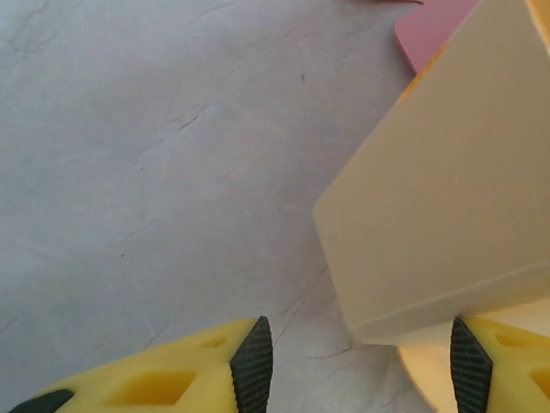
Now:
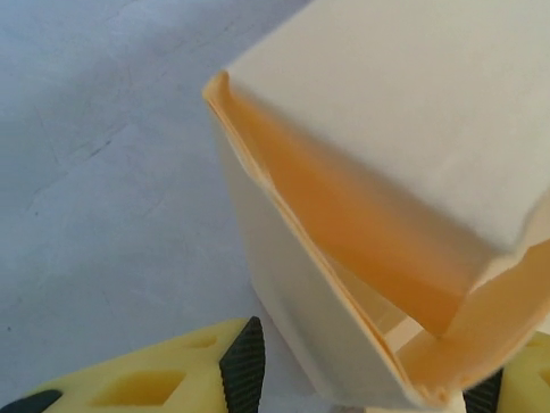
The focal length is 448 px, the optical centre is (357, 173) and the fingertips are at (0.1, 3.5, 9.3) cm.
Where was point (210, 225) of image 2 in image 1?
[277, 188]
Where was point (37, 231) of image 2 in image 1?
[141, 183]
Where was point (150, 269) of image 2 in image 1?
[230, 218]
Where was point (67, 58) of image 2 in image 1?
[161, 51]
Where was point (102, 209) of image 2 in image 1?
[191, 170]
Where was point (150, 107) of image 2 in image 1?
[227, 93]
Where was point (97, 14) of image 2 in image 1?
[183, 18]
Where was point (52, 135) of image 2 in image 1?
[151, 110]
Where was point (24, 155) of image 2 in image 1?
[130, 124]
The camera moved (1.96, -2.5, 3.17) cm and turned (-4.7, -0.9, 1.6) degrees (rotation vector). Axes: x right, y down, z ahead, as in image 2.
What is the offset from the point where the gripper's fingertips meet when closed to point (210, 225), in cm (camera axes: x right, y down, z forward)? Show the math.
In image 1: (277, 188)
Lens distortion: small
Without the rotation = (277, 188) rotated by (4.7, 0.9, -1.6) degrees = (284, 153)
Parallax in x = 284 - 210 = 74 px
Pixels from centre = 284 - 357 = -73 px
Depth = (focal length · move right - pixels from centre · move ahead) / parallax = (448 · 1.96 - (-73) · 3.17) / 74 = (878.08 - (-231.41)) / 74 = 1109.49 / 74 = 15.0 cm
Right of the camera = (x - centre x) · depth / focal length = (210 - 357) · 15.0 / 448 = -4.9 cm
Down from the camera = (y - centre y) · depth / focal length = (225 - 173) · 15.0 / 448 = 1.7 cm
From the fingertips = (right, down, depth) - fingertips = (-4.9, 1.7, 15.0) - (0.1, 3.5, 9.3) = (-5.0, -1.8, 5.7) cm
Between the fingers? no
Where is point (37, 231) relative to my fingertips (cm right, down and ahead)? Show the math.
In image 1: (141, 183)
Lens distortion: small
Without the rotation = (141, 183) rotated by (4.7, 0.9, -1.6) degrees = (149, 152)
Parallax in x = 149 - 37 = 112 px
Pixels from centre = 149 - 357 = -208 px
Depth = (focal length · move right - pixels from centre · move ahead) / parallax = (448 · 1.96 - (-208) · 3.17) / 112 = (878.08 - (-659.36)) / 112 = 1537.44 / 112 = 13.7 cm
Right of the camera = (x - centre x) · depth / focal length = (37 - 357) · 13.7 / 448 = -9.8 cm
Down from the camera = (y - centre y) · depth / focal length = (231 - 173) · 13.7 / 448 = 1.8 cm
From the fingertips = (right, down, depth) - fingertips = (-9.8, 1.8, 13.7) - (0.1, 3.5, 9.3) = (-9.9, -1.7, 4.4) cm
Between the fingers? no
